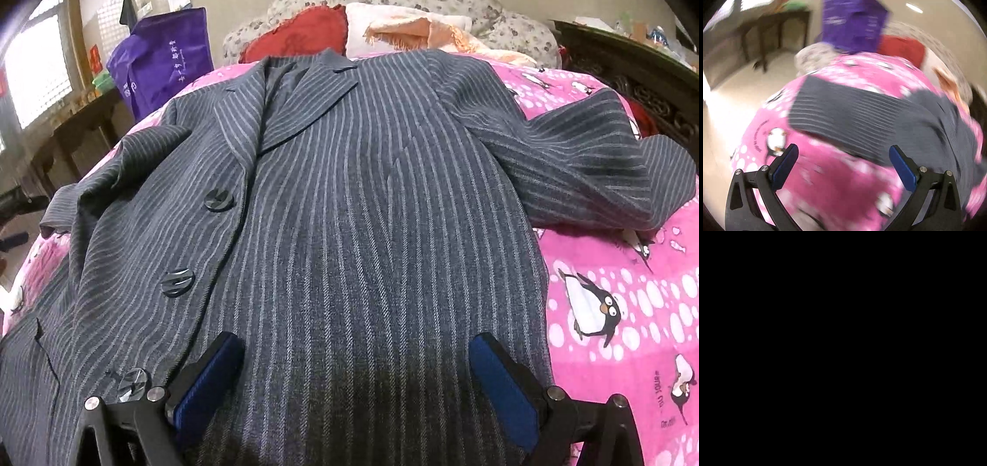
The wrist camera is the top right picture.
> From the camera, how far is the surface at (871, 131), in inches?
7.2
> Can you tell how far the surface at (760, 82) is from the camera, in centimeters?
99.1
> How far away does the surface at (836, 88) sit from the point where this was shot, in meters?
0.216
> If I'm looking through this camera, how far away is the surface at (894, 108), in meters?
0.214
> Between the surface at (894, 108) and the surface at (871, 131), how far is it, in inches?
3.1
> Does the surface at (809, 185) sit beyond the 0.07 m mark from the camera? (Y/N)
Y
